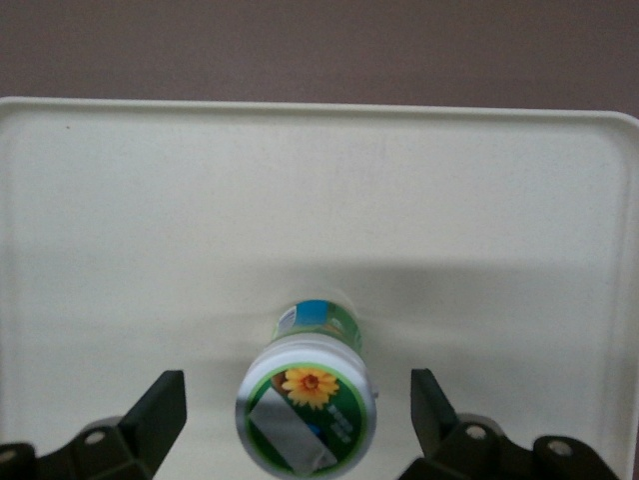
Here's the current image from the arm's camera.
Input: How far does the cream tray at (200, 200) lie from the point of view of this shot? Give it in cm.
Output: 22.3 cm
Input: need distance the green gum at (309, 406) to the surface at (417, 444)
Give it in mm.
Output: 134 mm
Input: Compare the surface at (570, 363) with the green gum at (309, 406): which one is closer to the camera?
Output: The green gum at (309, 406)
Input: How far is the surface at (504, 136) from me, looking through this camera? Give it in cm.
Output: 21.5 cm
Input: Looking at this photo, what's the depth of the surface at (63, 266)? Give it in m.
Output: 0.229 m
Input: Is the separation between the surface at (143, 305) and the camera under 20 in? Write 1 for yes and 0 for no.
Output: 1
